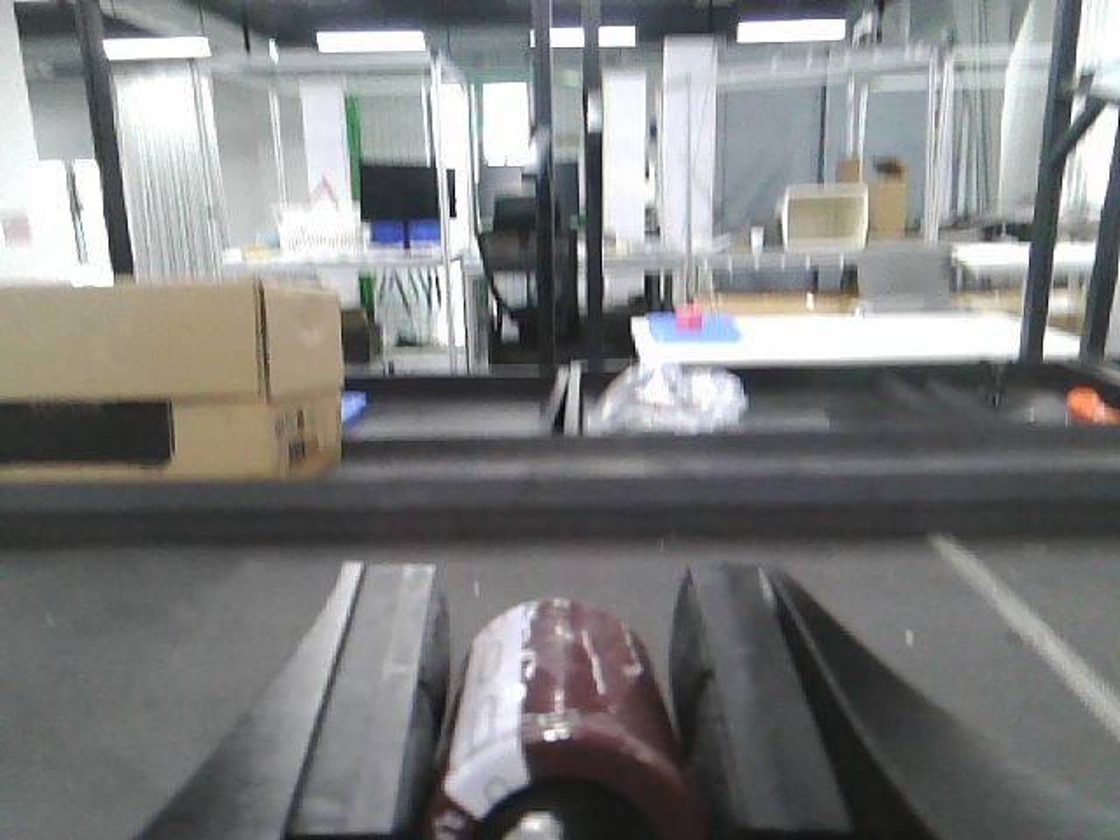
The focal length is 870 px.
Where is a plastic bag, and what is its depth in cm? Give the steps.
Pixel: (651, 398)
Endpoints: (601, 399), (746, 399)
Size in the image = 746 - 601 = 145 px
Real size: about 25.9 cm
Depth = focal length * real size / size in the image = 870 * 25.9 / 145 = 155.4 cm
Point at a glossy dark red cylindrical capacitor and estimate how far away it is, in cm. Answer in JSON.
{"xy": [562, 748], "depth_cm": 8.1}
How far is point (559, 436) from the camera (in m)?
1.11
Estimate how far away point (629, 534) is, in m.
0.95
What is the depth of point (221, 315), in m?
0.94
